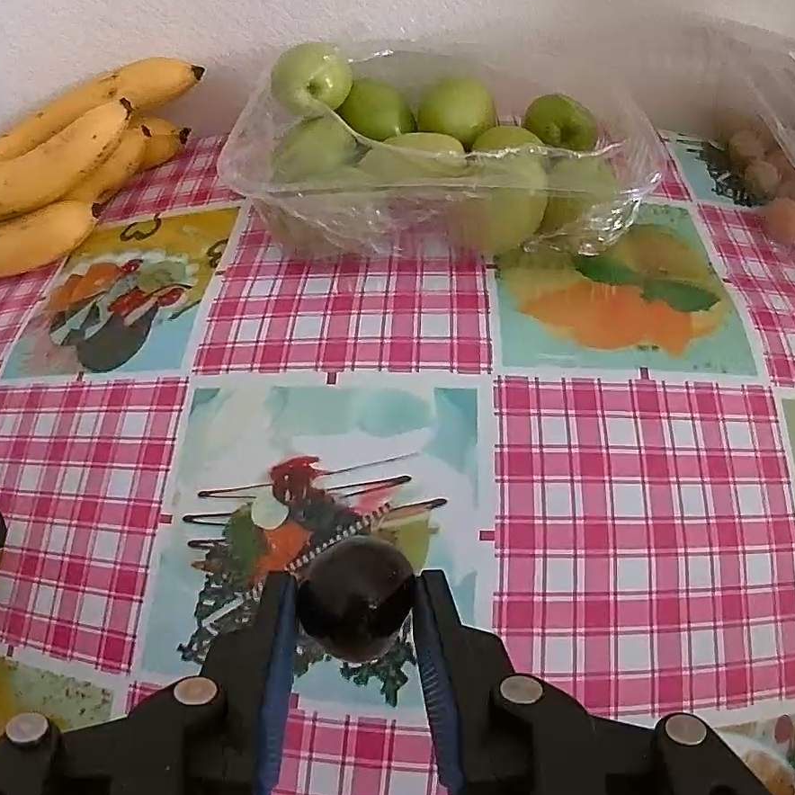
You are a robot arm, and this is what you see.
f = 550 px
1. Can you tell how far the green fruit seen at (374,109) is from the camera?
About 0.25 m.
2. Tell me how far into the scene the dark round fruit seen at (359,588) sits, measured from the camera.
About 0.11 m.
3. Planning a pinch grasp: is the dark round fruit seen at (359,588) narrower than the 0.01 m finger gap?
No.
